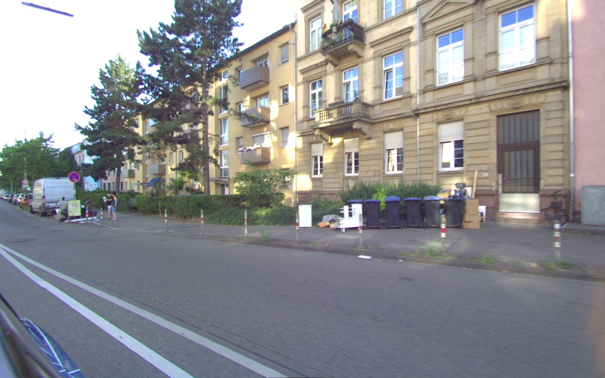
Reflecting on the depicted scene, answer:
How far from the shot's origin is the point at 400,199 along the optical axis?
1125cm

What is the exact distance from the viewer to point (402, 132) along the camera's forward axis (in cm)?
1543

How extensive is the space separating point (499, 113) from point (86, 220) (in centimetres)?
2064

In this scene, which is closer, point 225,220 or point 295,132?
point 225,220

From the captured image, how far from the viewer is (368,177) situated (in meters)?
16.5

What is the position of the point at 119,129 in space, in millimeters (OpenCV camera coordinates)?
(-19609, -6221, 34563)

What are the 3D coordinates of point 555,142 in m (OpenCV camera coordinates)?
(8.88, -1.53, 10.84)

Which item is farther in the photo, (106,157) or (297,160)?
(106,157)

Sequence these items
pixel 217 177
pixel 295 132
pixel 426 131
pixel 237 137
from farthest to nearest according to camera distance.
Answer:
pixel 217 177 > pixel 237 137 > pixel 295 132 > pixel 426 131

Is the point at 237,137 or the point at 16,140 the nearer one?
the point at 237,137

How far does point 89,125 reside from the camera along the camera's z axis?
32.5 meters

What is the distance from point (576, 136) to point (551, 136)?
0.67 meters

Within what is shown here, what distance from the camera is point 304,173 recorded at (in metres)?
19.9

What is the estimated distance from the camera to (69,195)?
23.0 meters

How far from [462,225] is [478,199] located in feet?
3.29

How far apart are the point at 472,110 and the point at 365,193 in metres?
5.35

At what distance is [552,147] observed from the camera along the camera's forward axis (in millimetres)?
10933

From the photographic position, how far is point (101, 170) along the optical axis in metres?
32.4

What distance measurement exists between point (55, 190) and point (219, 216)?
15.4 metres

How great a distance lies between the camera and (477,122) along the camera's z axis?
1258cm

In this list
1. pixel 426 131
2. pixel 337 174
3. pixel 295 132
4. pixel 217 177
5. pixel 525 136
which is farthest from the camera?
pixel 217 177

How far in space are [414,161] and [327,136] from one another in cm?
520

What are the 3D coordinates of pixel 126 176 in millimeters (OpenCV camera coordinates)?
(-23487, -1461, 43066)
